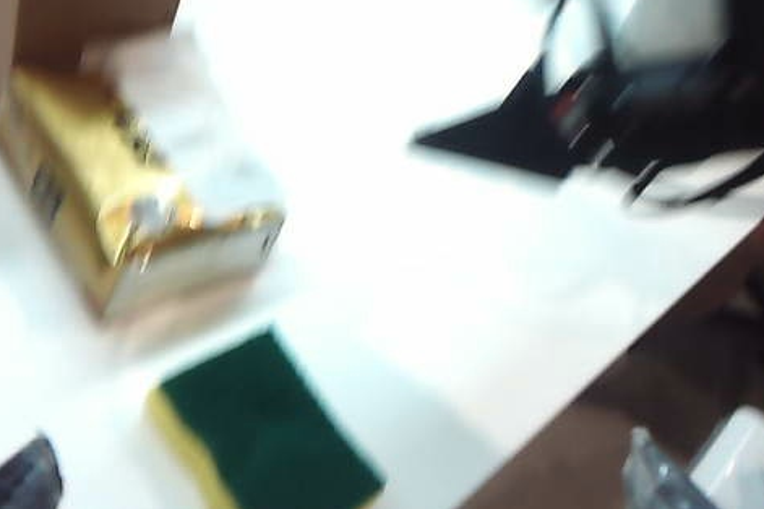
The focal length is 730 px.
In order to align with the sponge near [281, 477], should the arm translate left or right? Answer in JSON. -> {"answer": "left"}
With 30 cm more along my pointing direction, would I still be short of the sponge near [281, 477]? Answer in JSON. -> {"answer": false}
